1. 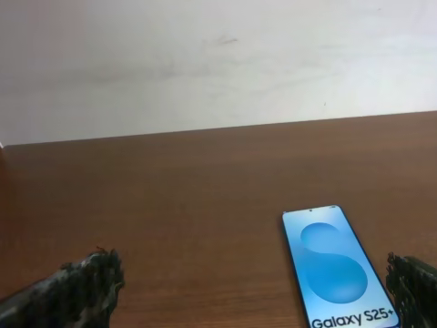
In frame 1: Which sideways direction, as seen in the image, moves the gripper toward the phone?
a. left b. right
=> b. right
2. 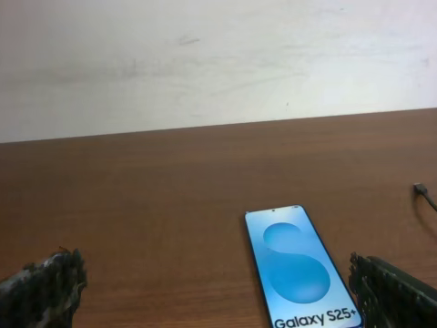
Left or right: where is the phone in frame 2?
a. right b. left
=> a. right
